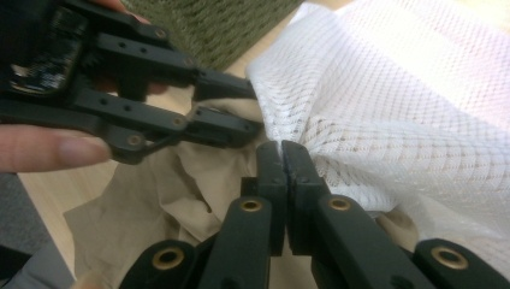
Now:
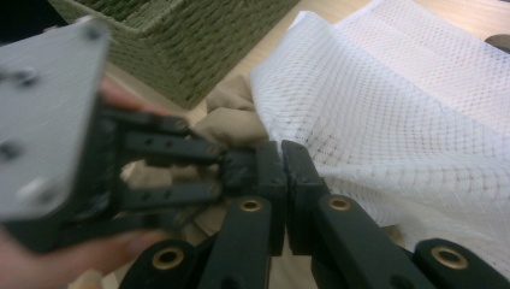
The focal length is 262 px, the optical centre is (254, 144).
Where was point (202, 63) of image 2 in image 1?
[222, 37]
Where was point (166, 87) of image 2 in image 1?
hidden
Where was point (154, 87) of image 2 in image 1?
hidden
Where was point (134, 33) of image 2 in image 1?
out of view
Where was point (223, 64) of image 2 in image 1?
[242, 41]
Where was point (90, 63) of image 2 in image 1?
out of view
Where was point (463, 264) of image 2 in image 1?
on the gripper
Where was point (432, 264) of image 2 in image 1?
on the gripper
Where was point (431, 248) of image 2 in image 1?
on the gripper
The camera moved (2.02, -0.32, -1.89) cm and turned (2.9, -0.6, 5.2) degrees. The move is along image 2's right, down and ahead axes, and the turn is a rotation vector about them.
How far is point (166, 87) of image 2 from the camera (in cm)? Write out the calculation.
Same point in image 1: hidden, so can't triangulate
Depth ≈ 33.6 cm
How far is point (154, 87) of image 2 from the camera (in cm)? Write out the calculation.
Same point in image 1: hidden, so can't triangulate
Depth ≈ 36.7 cm
